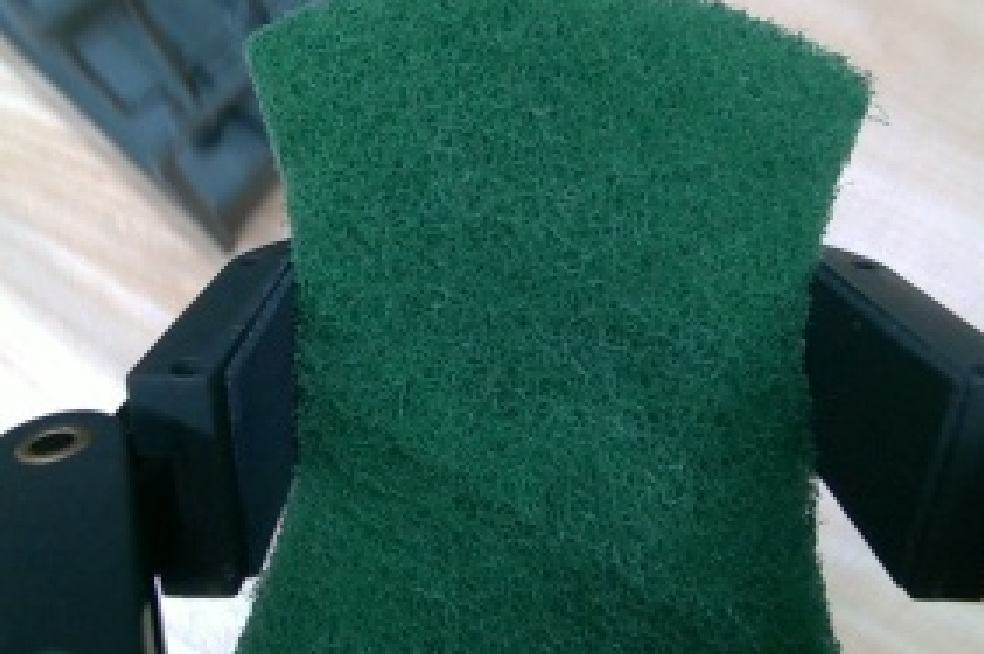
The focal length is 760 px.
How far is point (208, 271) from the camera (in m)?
0.20
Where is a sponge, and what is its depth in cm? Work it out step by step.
Position in the image: (562, 138)
Opposite edges: (304, 324), (801, 341)
Apparent span = sqrt((801 - 304)^2 + (341 - 324)^2) = 497 px
Actual span: about 5.6 cm
Depth = focal length * actual span / apparent span = 760 * 5.6 / 497 = 8.6 cm
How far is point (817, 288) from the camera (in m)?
0.09
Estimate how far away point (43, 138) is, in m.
0.21
